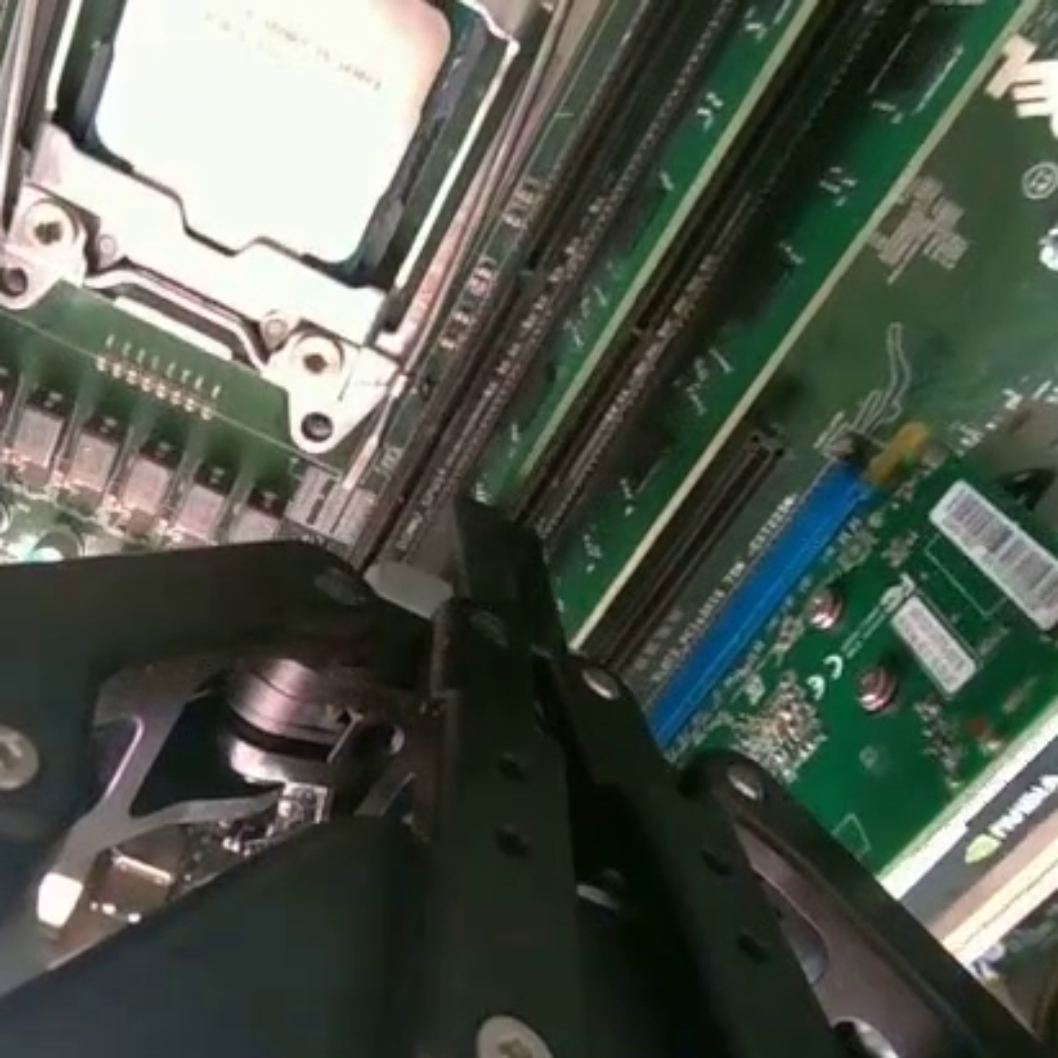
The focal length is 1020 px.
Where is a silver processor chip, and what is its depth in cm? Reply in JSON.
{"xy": [269, 109], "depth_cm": 14.9}
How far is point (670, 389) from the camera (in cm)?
16.9
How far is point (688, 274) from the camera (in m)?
0.162
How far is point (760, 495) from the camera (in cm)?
18.3
